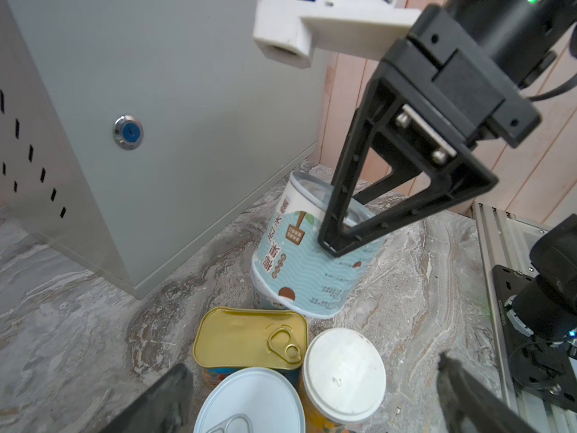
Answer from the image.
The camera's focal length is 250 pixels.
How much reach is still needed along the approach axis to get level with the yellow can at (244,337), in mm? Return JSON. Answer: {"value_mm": 106}
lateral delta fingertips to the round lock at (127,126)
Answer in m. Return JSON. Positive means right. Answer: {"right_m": -0.154}
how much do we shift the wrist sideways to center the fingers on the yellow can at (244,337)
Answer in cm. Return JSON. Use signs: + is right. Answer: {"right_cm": -6.1}
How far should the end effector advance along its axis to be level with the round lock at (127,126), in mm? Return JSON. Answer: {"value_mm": 168}
